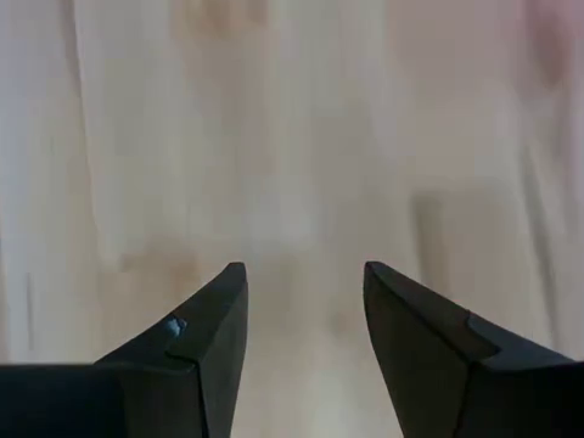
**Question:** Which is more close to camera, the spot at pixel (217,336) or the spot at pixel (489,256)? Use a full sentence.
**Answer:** In the depth comparison of the spot at pixel (217,336) and the spot at pixel (489,256), the closer one is the spot at pixel (217,336).

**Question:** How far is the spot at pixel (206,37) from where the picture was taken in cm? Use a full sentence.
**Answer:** From the viewpoint of this photo, the spot at pixel (206,37) is 16.9 cm away.

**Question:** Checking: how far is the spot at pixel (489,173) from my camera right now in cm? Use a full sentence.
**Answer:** The spot at pixel (489,173) is at a depth of 15.6 cm.

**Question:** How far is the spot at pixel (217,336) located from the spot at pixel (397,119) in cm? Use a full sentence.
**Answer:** The distance of the spot at pixel (217,336) from the spot at pixel (397,119) is about 12.3 cm.

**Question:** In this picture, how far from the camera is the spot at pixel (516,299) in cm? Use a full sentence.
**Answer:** The distance between the lens and the spot at pixel (516,299) is 15.2 cm.

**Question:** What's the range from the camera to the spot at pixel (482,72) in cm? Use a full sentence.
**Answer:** The photo places the spot at pixel (482,72) at a depth of 15.8 cm.

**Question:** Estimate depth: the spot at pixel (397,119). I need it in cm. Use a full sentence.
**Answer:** Along the camera's viewing axis, the spot at pixel (397,119) is 16.0 cm out.

